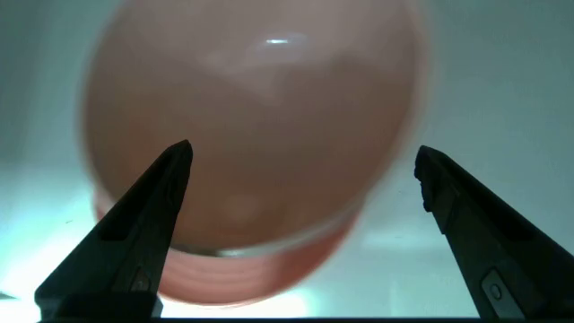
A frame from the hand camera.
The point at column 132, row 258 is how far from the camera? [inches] about 2.8 in
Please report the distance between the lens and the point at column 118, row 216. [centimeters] about 7.8 cm
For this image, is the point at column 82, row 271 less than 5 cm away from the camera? nope
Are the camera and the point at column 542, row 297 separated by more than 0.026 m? yep
